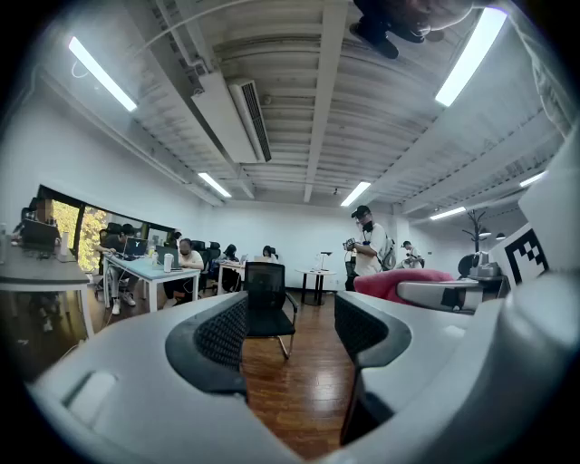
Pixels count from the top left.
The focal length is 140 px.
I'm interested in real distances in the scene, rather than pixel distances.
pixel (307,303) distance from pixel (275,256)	1.3 m
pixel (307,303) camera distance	2.8 m
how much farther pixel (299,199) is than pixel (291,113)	2.5 m
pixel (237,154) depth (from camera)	2.0 m
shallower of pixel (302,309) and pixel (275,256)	pixel (302,309)
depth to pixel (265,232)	4.0 m
